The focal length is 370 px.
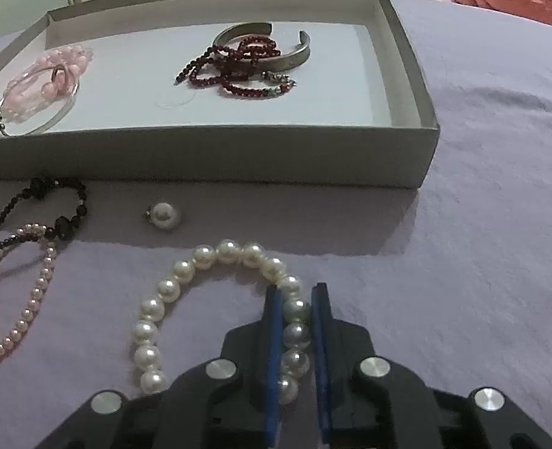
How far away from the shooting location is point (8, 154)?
0.16 metres

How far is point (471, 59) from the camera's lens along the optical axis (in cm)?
23.0

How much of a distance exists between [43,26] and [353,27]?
0.30 metres

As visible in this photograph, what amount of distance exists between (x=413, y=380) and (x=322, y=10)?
28.4cm

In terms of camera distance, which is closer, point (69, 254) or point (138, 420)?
point (138, 420)

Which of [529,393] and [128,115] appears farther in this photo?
[128,115]

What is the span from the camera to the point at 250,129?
135 mm

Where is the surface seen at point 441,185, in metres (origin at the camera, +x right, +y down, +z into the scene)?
(0.075, -0.017, 0.157)

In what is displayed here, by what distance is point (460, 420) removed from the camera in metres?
0.07

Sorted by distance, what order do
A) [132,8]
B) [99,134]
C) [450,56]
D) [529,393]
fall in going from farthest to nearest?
[132,8] > [450,56] > [99,134] > [529,393]

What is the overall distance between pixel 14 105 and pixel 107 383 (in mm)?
223

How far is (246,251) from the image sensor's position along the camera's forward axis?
13.8 cm

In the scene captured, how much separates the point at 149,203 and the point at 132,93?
0.10m

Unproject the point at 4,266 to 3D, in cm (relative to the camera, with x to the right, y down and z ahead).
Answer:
(-13.1, 2.2, 14.4)

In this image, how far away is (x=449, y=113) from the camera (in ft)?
0.62

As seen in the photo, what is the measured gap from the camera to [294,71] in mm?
217

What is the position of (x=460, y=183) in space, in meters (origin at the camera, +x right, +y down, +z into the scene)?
(0.086, -0.019, 0.158)

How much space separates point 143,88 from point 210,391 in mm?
204

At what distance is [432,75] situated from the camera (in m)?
0.21

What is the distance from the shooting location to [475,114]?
188 mm

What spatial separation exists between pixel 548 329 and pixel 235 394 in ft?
0.39

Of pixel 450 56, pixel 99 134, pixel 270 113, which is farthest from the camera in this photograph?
pixel 450 56
